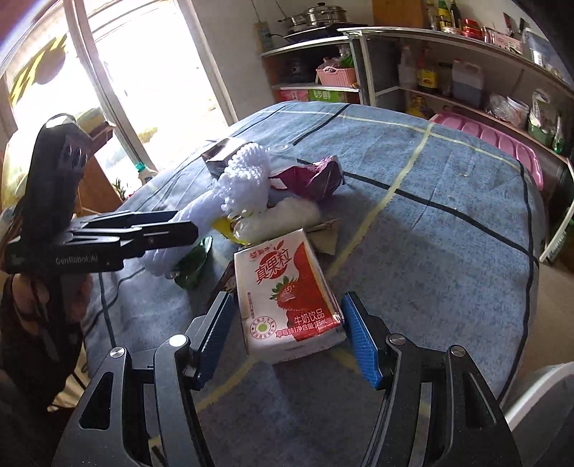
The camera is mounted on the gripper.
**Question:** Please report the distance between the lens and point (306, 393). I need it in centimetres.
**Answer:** 10.7 centimetres

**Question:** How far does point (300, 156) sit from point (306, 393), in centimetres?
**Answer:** 26.7 centimetres

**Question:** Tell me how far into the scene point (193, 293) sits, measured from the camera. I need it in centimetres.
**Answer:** 17.7 centimetres

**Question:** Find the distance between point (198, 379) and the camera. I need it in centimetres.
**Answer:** 6.1 centimetres

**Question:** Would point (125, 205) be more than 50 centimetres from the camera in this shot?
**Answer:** no

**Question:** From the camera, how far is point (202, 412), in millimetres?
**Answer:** 107 millimetres

